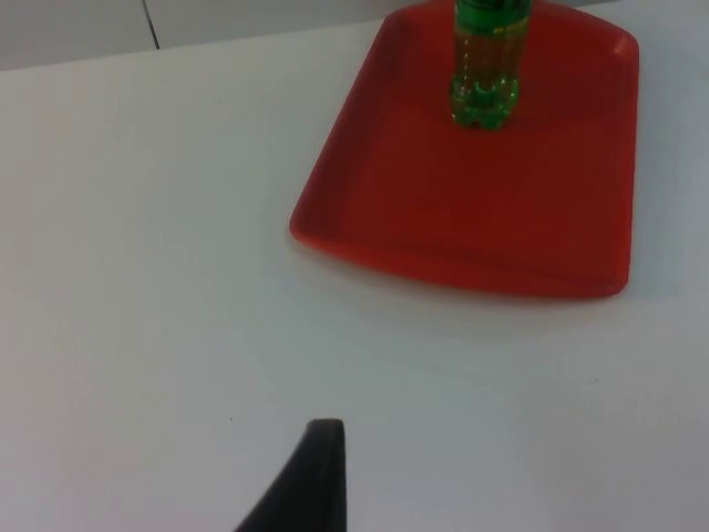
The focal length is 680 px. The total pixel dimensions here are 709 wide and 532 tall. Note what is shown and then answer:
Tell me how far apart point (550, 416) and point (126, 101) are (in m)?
0.488

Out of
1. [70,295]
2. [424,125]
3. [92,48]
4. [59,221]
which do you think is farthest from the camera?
[92,48]

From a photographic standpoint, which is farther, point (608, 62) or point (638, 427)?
point (608, 62)

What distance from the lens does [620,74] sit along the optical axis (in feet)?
2.125

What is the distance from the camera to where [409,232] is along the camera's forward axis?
1.746 feet

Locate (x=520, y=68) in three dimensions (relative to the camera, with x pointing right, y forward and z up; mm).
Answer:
(157, 667, 205)

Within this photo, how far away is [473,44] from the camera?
1.793ft

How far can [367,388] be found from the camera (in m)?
0.448

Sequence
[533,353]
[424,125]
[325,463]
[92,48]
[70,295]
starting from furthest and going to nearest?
[92,48], [424,125], [70,295], [533,353], [325,463]

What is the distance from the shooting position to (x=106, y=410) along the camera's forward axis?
1.460 ft

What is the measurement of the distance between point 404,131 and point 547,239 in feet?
0.561

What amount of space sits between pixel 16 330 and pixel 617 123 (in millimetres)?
515

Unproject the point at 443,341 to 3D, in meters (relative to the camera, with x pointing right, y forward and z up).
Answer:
(0.059, 0.469, -0.044)

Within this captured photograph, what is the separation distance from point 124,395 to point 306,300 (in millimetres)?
139

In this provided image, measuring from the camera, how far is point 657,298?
0.488m

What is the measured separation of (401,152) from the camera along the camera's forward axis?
23.37 inches

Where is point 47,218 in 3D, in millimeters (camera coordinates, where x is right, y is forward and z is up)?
(-255, 560, 49)

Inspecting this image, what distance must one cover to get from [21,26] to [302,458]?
2.317ft

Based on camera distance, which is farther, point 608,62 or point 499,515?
point 608,62

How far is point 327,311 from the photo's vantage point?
0.490 m

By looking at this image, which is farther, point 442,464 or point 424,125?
point 424,125

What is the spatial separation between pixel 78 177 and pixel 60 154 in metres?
0.040

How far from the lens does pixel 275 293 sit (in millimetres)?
503
